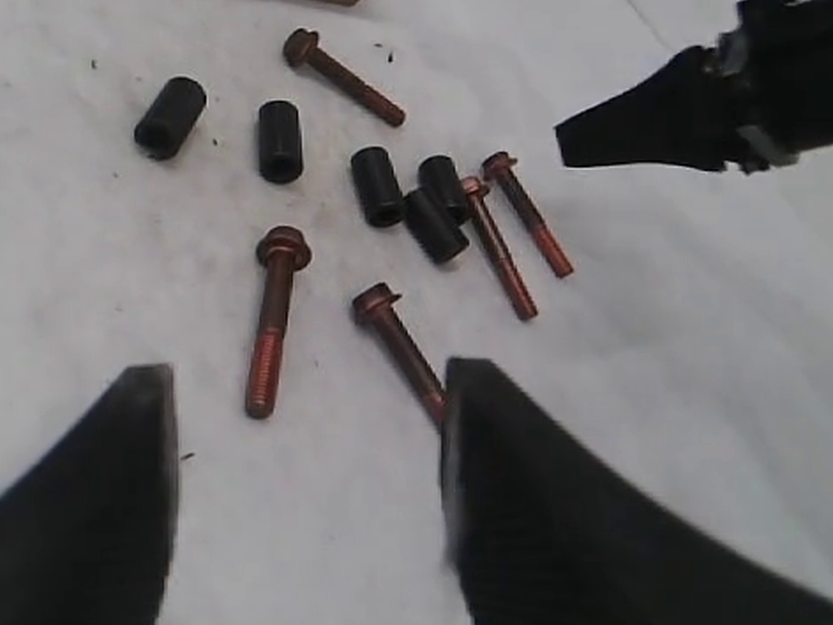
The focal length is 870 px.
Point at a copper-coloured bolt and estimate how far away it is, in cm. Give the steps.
Location: (300, 50)
Endpoints: (288, 40), (396, 104)
Size in pixels = sqrt((396 - 288)^2 + (104 - 40)^2) = 126 px
Real size ≈ 6.5 cm
Depth = focal length * real size / size in pixels = 870 * 6.5 / 126 = 44.9 cm
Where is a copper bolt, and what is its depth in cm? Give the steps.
Location: (477, 188)
Endpoints: (468, 176), (527, 320)
Size in pixels = sqrt((527 - 468)^2 + (320 - 176)^2) = 156 px
Real size ≈ 7.3 cm
Depth = focal length * real size / size in pixels = 870 * 7.3 / 156 = 40.7 cm
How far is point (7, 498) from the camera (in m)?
0.08
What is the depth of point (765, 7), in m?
0.33
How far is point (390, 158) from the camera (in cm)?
41.8
